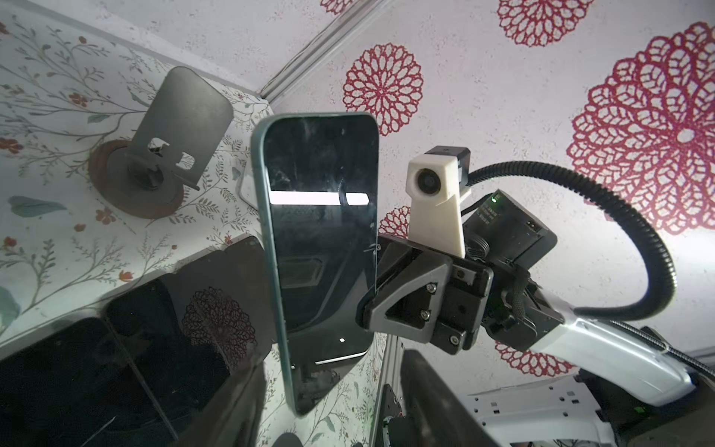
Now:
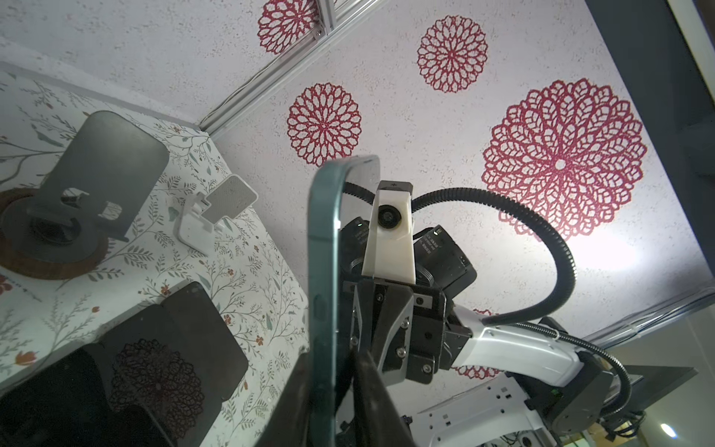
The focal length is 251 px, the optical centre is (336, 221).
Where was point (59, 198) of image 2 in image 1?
[146, 148]
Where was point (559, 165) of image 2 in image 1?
[683, 137]
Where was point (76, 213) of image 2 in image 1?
[160, 161]
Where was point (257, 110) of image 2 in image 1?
[314, 76]
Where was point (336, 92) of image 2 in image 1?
[397, 53]
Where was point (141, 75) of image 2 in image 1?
[211, 42]
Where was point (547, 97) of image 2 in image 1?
[679, 46]
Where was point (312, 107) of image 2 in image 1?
[370, 71]
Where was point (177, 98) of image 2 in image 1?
[242, 65]
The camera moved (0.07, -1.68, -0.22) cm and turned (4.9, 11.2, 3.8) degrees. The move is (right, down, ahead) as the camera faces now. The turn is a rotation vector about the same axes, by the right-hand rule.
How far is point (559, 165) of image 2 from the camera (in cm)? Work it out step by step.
Match in image 1: (683, 137)
Lens distortion: small
Corrected for the turn = (683, 137) rotated by (-4.9, -11.2, -3.8) degrees = (560, 158)
Disparity in y = 158 − 165 = -7 px, too small to triangulate
Depth by eye ≈ 64.2 cm
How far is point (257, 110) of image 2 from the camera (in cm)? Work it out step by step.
Match in image 1: (314, 76)
Lens distortion: small, but non-square pixels can throw off triangulation
Depth by eye ≈ 70.8 cm
